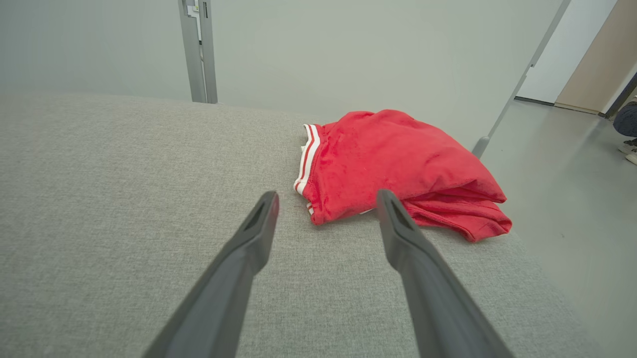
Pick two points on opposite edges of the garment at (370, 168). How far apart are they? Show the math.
Physical span ≈ 21.3 cm
Edge pixels: (300, 161), (496, 182)
Apparent span = √((496 − 300)² + (182 − 161)²) = 197 px
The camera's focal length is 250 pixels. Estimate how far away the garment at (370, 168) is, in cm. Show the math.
Depth = focal length × physical span ÷ apparent span = 250 × 21.3 ÷ 197 = 27.0 cm
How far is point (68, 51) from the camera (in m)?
0.624
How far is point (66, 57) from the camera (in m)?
0.632
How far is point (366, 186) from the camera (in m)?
0.239
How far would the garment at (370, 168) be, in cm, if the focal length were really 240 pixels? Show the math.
Depth = focal length × physical span ÷ apparent span = 240 × 21.3 ÷ 197 = 25.9 cm
